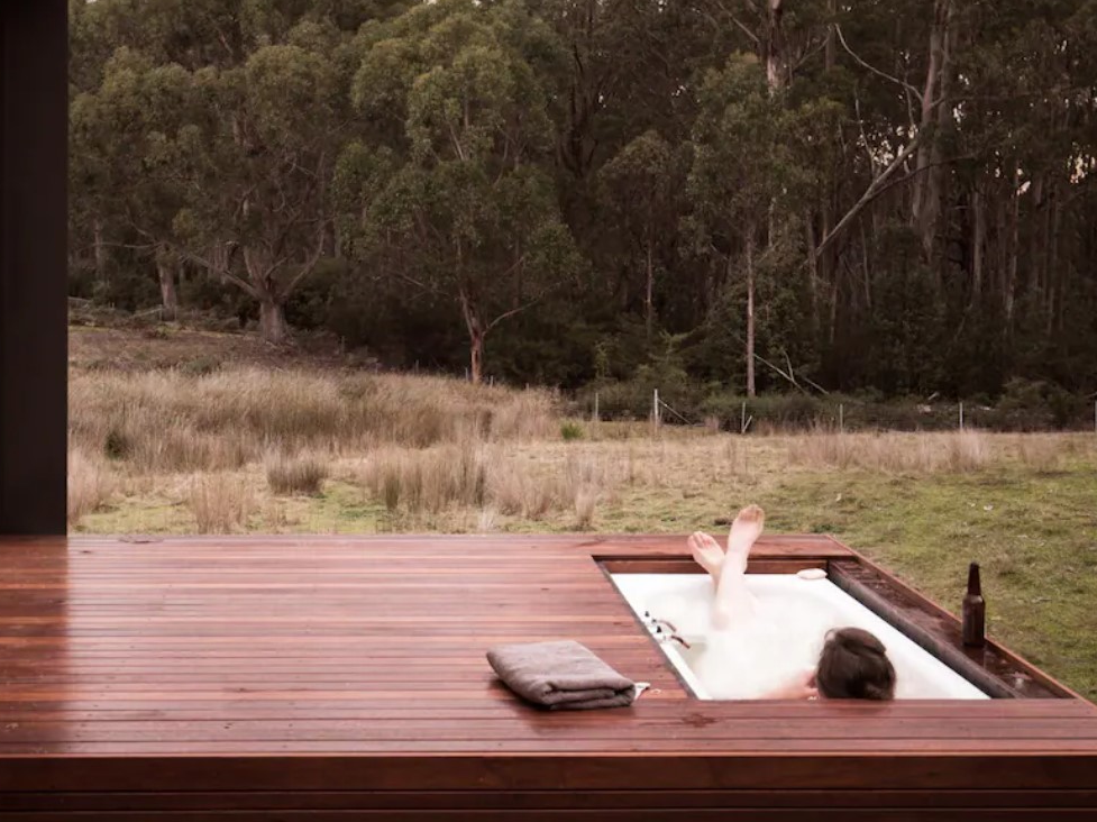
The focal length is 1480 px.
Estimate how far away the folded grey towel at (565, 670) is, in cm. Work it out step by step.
Endpoints: (499, 682), (635, 683)
Actual size ≈ 25.8 cm
Apparent size = √((635 - 499)² + (683 - 682)²) = 136 px
Distance from the camera = focal length · actual size / apparent size = 1480 · 25.8 / 136 = 280.8 cm
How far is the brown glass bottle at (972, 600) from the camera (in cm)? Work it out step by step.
Endpoints: (974, 562), (974, 649)
Actual size ≈ 20.0 cm
Apparent size = 649 - 562 = 87 px
Distance from the camera = focal length · actual size / apparent size = 1480 · 20.0 / 87 = 340.2 cm
